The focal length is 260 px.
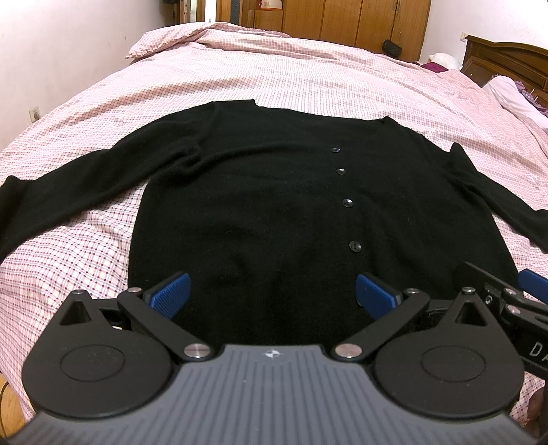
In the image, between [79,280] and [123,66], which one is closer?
[79,280]

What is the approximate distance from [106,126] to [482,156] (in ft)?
2.51

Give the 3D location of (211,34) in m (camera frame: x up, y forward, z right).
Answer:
(0.792, 0.892, -0.274)

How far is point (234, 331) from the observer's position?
16.5cm

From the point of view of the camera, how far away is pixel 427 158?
349mm

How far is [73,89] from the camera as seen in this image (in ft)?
4.19

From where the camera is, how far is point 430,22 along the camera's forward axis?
6.216 feet

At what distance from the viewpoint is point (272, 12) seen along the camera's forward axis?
7.286 ft

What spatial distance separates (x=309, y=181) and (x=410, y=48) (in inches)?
124.55

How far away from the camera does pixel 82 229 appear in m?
0.20

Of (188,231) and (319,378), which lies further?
(188,231)

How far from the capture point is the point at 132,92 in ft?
1.41

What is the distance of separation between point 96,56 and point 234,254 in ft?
7.44

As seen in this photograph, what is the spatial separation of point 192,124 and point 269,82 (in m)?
0.28

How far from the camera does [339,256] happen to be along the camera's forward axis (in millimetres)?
212

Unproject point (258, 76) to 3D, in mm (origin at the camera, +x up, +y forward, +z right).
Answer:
(321, 529, -37)

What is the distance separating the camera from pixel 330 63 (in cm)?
83.6

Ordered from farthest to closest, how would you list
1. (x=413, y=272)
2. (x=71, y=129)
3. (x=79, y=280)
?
(x=71, y=129)
(x=413, y=272)
(x=79, y=280)

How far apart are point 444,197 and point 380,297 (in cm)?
24.9

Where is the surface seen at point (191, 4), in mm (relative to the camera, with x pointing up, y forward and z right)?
(2433, 2085, -944)

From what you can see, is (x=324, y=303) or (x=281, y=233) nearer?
(x=324, y=303)

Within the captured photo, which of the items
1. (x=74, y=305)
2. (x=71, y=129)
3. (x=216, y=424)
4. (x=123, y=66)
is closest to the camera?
(x=216, y=424)

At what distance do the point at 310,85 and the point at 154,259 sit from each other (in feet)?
1.74
